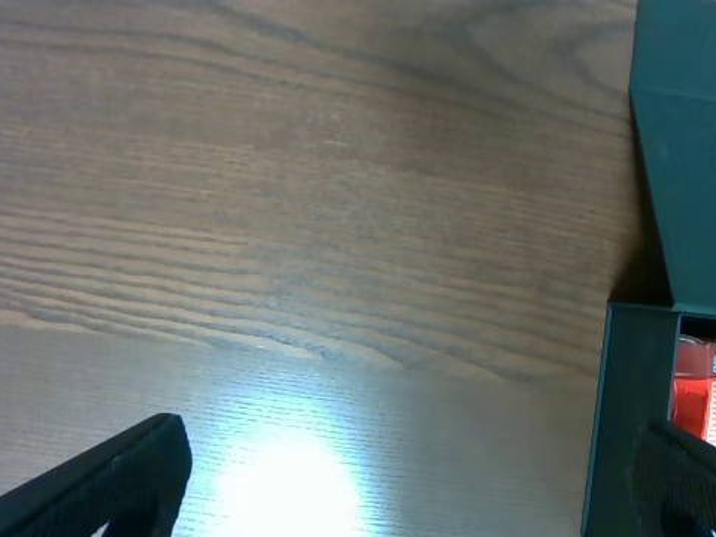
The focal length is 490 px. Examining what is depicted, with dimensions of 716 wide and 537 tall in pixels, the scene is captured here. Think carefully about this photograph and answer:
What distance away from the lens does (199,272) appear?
35.7 centimetres

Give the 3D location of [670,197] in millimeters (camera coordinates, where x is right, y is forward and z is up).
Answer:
(208, 302, 47)

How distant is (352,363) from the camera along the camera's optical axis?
35.3 centimetres

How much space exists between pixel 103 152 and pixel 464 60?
0.268 m

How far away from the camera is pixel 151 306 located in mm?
357

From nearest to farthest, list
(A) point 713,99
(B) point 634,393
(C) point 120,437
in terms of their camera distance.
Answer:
(C) point 120,437
(B) point 634,393
(A) point 713,99

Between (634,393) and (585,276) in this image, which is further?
(585,276)

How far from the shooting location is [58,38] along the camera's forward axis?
361mm

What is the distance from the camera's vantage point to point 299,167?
356mm

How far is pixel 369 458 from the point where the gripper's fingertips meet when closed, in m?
0.278

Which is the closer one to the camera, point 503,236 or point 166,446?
point 166,446

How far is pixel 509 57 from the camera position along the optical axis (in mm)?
353

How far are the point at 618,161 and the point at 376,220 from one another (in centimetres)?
19.0

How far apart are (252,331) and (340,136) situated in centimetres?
15.4

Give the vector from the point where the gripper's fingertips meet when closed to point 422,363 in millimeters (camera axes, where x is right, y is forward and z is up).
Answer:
(39, 257, -35)

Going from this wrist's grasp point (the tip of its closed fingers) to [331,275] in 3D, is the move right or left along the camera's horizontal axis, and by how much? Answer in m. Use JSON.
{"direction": "left", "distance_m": 0.027}

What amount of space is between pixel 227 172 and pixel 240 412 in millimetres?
172

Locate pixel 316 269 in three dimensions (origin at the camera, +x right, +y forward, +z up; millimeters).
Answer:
(-29, 355, -1)

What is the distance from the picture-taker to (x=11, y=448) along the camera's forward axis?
35.8 cm

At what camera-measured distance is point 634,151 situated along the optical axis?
1.148 feet

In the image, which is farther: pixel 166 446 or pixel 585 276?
pixel 585 276

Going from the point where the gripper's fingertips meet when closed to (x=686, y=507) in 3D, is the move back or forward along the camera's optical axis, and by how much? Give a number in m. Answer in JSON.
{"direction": "back", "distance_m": 0.022}

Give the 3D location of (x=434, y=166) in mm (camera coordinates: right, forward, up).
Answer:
(57, 353, 75)

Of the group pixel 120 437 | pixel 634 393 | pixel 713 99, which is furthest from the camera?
pixel 713 99

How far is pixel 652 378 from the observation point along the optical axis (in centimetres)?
28.6

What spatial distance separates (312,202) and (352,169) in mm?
38

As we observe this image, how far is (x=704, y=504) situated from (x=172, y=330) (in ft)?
1.122
